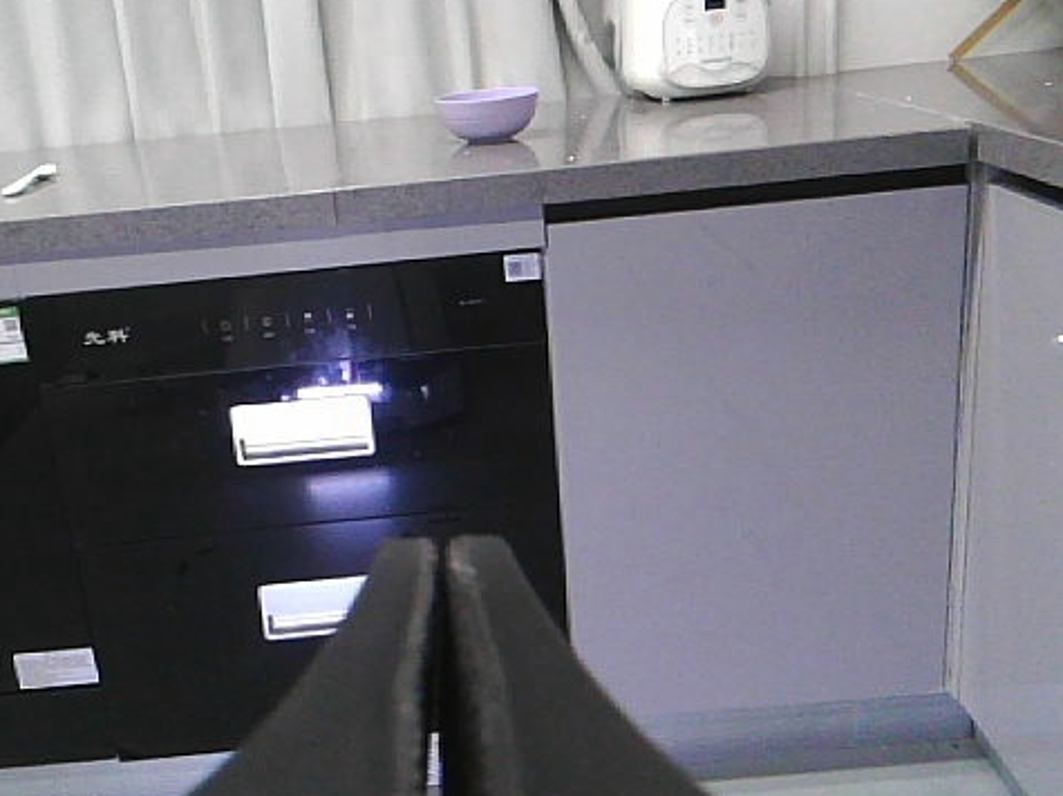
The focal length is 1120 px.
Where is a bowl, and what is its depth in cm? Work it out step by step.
Location: (486, 115)
Endpoints: (439, 115), (531, 115)
Apparent span = 531 - 439 = 92 px
Physical span ≈ 11.5 cm
Depth = focal length × physical span / apparent span = 1120 × 11.5 / 92 = 140.0 cm
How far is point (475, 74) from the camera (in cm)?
183.2
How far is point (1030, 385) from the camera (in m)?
1.15
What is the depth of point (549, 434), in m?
1.33
